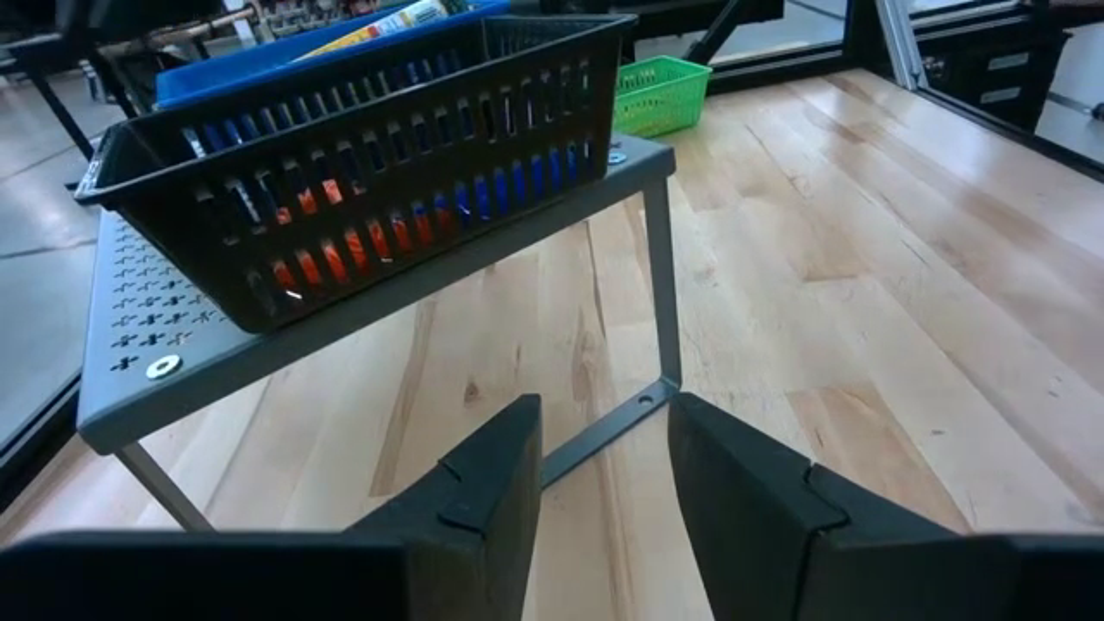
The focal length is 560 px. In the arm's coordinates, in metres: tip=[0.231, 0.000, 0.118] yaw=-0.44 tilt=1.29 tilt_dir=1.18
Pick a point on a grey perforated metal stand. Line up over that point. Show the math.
Grey perforated metal stand: at (169, 356)
Where the gripper would land: below the picture
Gap right in the picture ≈ -0.126 m
Gap up in the picture ≈ 0.047 m
Picture right, in the arm's axes = (cos(yaw), sin(yaw)) = (cos(-0.44), sin(-0.44)) = (0.905, -0.426)
Picture up, in the arm's axes = (-sin(yaw), cos(yaw)) = (0.426, 0.905)
Move = gap right · picture right + gap up · picture up = -0.126 · (0.905, -0.426) + 0.047 · (0.426, 0.905) = (-0.094, 0.096) m
Goal = tip + move = (0.231, 0.000) + (-0.094, 0.096) = (0.137, 0.096) m
Length of the move = √((-0.094)² + 0.096²) = 0.134 m
Lined up before the move (within 0.02 m)? 0.134 ≥ 0.02, so no
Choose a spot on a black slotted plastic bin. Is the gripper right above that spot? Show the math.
Black slotted plastic bin: at (297, 183)
Where the gripper would land: below the picture
Gap right in the picture ≈ -0.072 m
Gap up in the picture ≈ 0.059 m
Picture right, in the arm's axes = (cos(yaw), sin(yaw)) = (cos(-0.44), sin(-0.44)) = (0.905, -0.426)
Picture up, in the arm's axes = (-sin(yaw), cos(yaw)) = (0.426, 0.905)
Move = gap right · picture right + gap up · picture up = -0.072 · (0.905, -0.426) + 0.059 · (0.426, 0.905) = (-0.040, 0.084) m
Goal = tip + move = (0.231, 0.000) + (-0.040, 0.084) = (0.191, 0.084) m
Length of the move = √((-0.040)² + 0.084²) = 0.093 m
Lined up (within 0.02 m)? 0.093 ≥ 0.02, so no
